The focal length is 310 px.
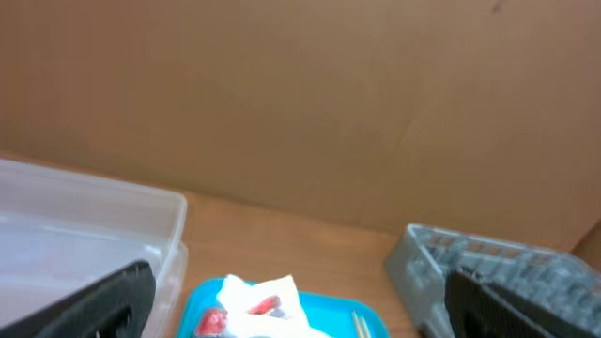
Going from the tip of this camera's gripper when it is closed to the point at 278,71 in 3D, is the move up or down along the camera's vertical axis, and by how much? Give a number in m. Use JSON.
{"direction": "up", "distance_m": 0.215}

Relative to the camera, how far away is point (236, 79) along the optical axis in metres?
0.562

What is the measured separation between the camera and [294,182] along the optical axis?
26.70 inches

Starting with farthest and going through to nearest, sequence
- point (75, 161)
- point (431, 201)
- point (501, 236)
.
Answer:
point (501, 236) > point (431, 201) > point (75, 161)

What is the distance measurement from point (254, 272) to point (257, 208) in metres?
0.190

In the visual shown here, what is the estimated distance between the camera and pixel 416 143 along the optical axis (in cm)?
66.0

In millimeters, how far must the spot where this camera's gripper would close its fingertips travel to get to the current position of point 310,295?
430

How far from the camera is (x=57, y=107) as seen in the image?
1.831ft

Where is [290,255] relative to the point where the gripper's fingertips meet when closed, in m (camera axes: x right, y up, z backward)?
(-0.020, -0.131, -0.491)

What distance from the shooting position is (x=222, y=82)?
56.3 centimetres

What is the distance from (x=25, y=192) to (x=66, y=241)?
9.0cm

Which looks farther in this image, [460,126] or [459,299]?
[460,126]

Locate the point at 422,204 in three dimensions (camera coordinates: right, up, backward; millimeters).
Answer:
(293, -83, -741)

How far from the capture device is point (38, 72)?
52.9cm

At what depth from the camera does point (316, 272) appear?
1.864 ft

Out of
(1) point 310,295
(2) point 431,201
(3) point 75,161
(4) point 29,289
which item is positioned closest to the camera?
(4) point 29,289

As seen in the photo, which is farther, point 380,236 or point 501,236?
point 501,236

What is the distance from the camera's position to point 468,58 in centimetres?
58.2

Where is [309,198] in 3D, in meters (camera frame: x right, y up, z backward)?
(0.018, -0.065, -0.702)

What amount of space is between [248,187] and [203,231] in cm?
14.5

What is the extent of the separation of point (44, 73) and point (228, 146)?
13.38 inches

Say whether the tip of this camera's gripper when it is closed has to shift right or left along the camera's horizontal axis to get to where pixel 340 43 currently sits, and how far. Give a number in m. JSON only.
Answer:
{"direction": "right", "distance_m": 0.071}

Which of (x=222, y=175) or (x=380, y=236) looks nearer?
(x=222, y=175)

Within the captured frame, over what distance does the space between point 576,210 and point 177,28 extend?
1042 millimetres

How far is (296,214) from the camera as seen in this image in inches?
28.28

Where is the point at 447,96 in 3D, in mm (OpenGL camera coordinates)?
(295, 149, -614)

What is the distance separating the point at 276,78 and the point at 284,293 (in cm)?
37.4
